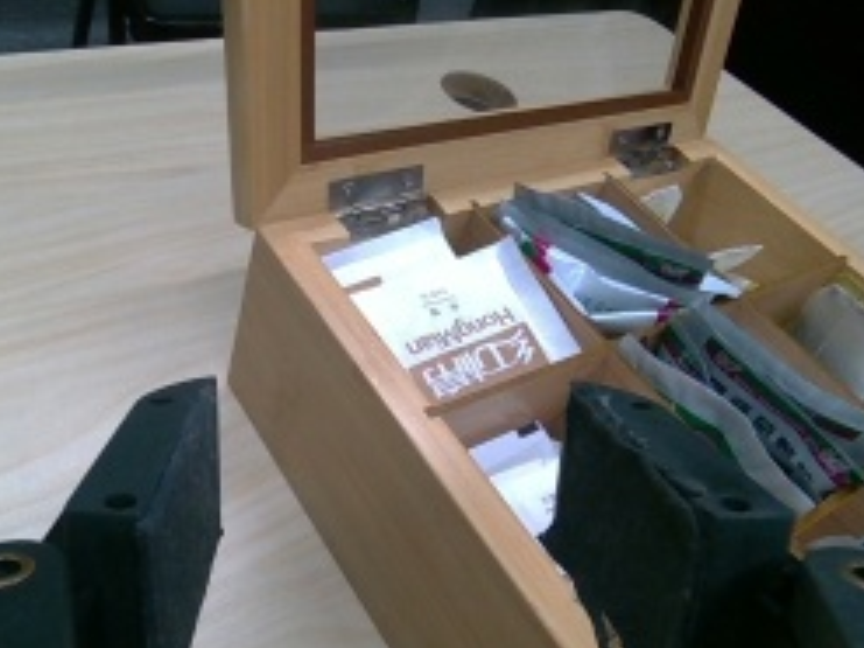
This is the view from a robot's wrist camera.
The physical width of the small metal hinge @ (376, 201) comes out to 2.0 centimeters.
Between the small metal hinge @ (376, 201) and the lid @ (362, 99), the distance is 3.3 centimeters.
